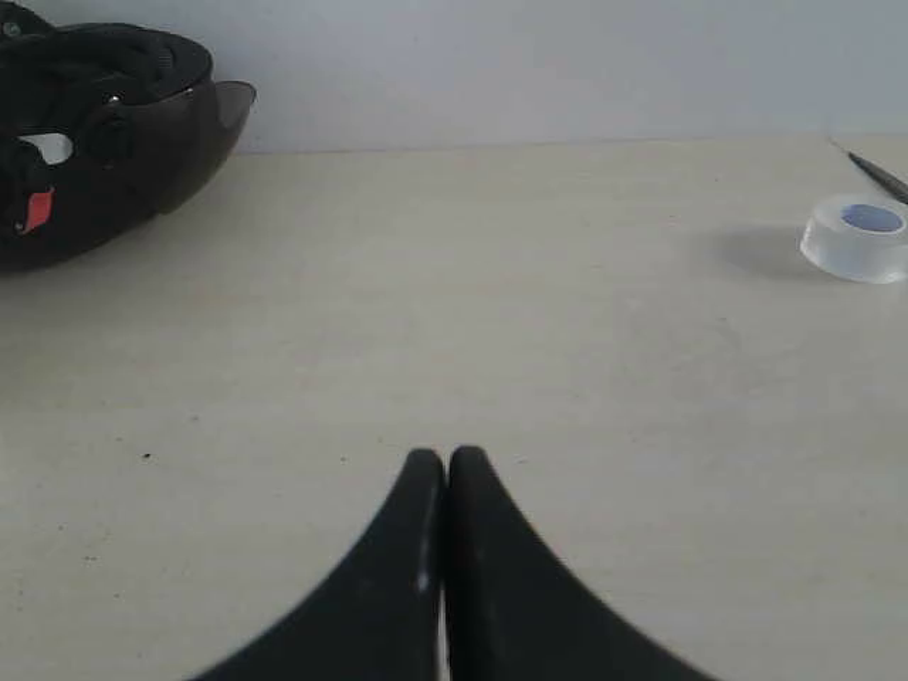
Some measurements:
If this photo were printed on thin paper and viewed from the back against a light, which side would the tinted visor be on, right or left?
right

Measuring x from the photo's centre, increasing to the left, is the tinted visor's horizontal error positive or negative?
positive

Pulling the black helmet toward the side edge of the photo it's closest to: right or left?
left

